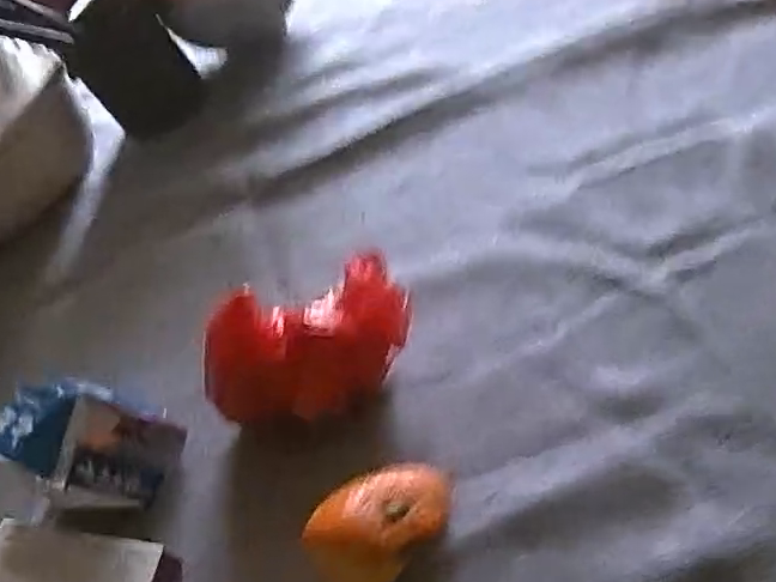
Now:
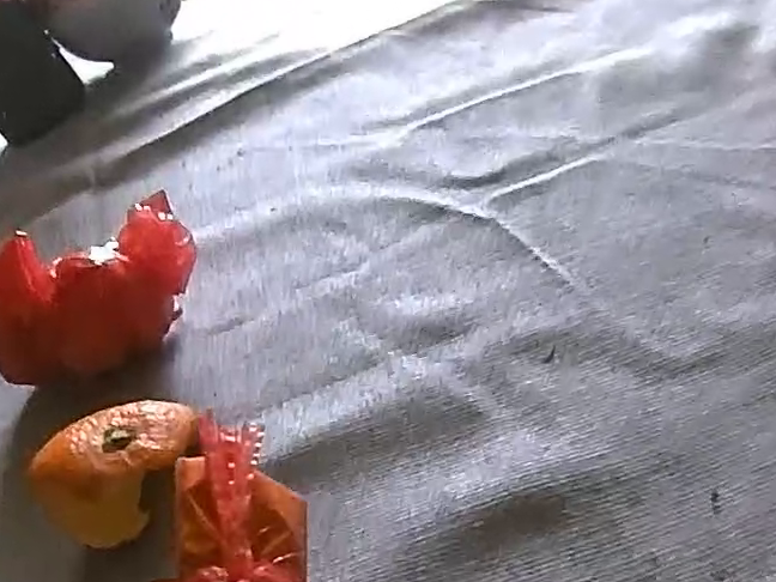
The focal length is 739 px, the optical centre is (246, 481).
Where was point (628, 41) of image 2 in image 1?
[760, 98]
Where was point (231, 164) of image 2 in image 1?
[399, 197]
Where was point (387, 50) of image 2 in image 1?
[535, 83]
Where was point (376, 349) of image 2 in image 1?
[582, 417]
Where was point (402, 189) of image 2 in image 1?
[581, 251]
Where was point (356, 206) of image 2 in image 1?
[540, 265]
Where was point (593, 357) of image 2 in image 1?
[757, 441]
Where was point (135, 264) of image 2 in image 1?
[361, 325]
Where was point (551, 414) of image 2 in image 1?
[728, 491]
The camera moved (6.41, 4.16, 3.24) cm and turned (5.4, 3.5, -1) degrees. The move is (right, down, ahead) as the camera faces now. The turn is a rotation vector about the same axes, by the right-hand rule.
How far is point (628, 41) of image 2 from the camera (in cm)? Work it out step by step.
In image 1: (760, 98)
Lens distortion: too large to triangulate
Depth ≈ 25.2 cm
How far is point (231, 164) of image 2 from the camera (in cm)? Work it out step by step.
In image 1: (399, 197)
Lens distortion: too large to triangulate
Depth ≈ 32.1 cm
